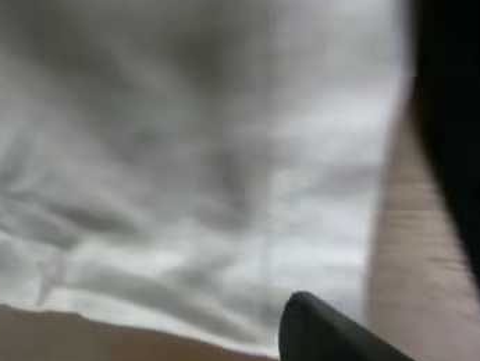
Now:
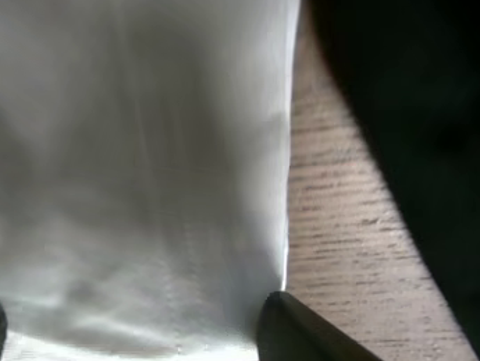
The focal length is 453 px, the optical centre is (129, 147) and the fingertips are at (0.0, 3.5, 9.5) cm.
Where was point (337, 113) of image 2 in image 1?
[422, 172]
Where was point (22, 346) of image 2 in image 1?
[139, 314]
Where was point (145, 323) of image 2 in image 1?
[242, 312]
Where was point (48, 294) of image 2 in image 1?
[170, 276]
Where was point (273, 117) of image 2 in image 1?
[367, 166]
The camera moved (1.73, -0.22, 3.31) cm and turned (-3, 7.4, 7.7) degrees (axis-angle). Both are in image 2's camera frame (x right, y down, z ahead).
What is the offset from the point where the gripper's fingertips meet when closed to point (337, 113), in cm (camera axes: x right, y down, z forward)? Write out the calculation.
Match in image 1: (422, 172)
Lens distortion: small
With the camera's turn undone = (422, 172) rotated by (3, -7.4, -7.7) degrees = (344, 114)
Shift in x = 344 − 337 = 7 px, too small to triangulate
Estimated depth ≈ 7.8 cm
Right of the camera = (x − centre x) × depth / focal length = (337 − 129) × 7.8 / 453 = 3.6 cm
Down from the camera = (y − centre y) × depth / focal length = (113 − 147) × 7.8 / 453 = -0.6 cm
From the fingertips = (right, down, depth) − fingertips = (3.6, -0.6, 7.8) − (0.0, 3.5, 9.5) = (3.6, -4.1, -1.7) cm
Between the fingers? no
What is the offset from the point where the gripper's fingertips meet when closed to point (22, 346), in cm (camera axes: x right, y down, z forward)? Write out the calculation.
Match in image 1: (139, 314)
Lens distortion: small
With the camera's turn undone = (139, 314) rotated by (3, -7.4, -7.7) degrees = (101, 289)
Shift in x = 101 − 22 = 79 px
Pixels from centre = 101 − 129 = -28 px
Depth = (focal length × move right − pixels from centre × move ahead) / shift = (453 × 1.73 − (-28) × 3.31) / 79 = (783.69 − (-92.68)) / 79 = 876.37 / 79 = 11.1 cm
Right of the camera = (x − centre x) × depth / focal length = (22 − 129) × 11.1 / 453 = -2.6 cm
Down from the camera = (y − centre y) × depth / focal length = (346 − 147) × 11.1 / 453 = 4.9 cm
From the fingertips = (right, down, depth) − fingertips = (-2.6, 4.9, 11.1) − (0.0, 3.5, 9.5) = (-2.6, 1.4, 1.6) cm
Between the fingers? no
